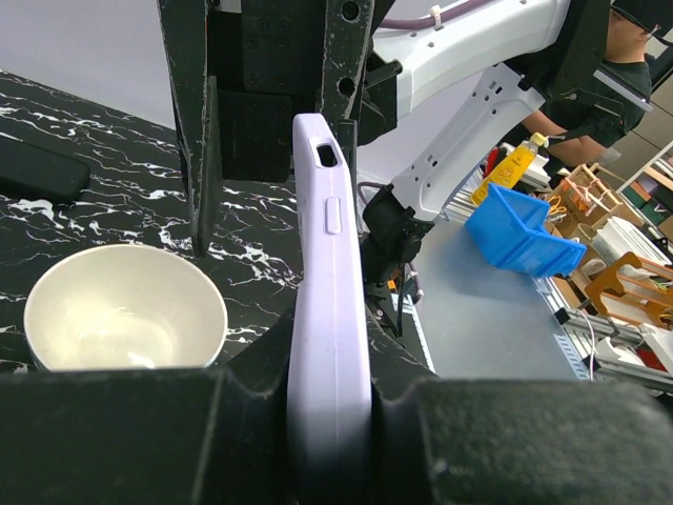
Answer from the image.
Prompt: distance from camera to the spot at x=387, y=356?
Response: 92 mm.

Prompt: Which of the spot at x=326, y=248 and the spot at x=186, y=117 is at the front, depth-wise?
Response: The spot at x=326, y=248.

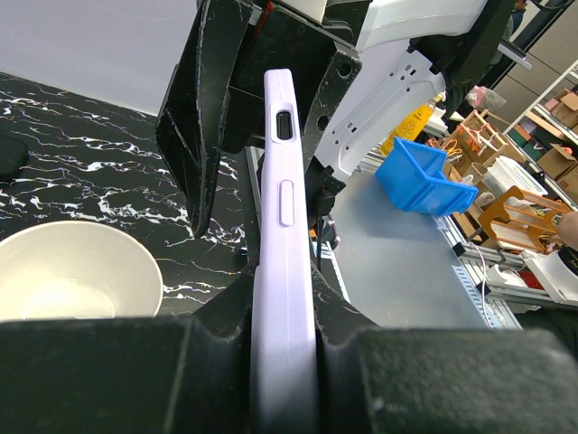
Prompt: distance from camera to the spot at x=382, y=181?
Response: 899 mm.

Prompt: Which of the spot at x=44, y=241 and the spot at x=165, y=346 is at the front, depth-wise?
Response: The spot at x=165, y=346.

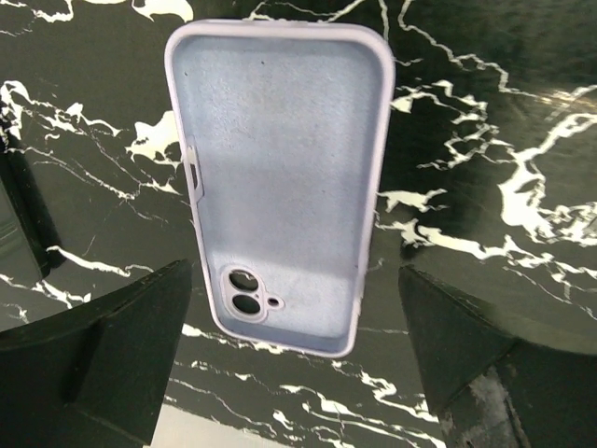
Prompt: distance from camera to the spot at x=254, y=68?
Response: 123 mm.

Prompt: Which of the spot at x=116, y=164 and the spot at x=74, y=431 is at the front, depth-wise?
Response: The spot at x=74, y=431.

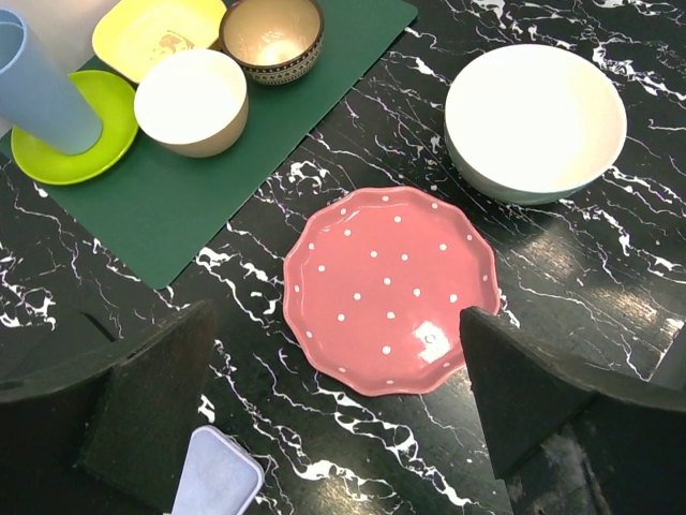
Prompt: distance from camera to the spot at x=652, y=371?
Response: 361 mm.

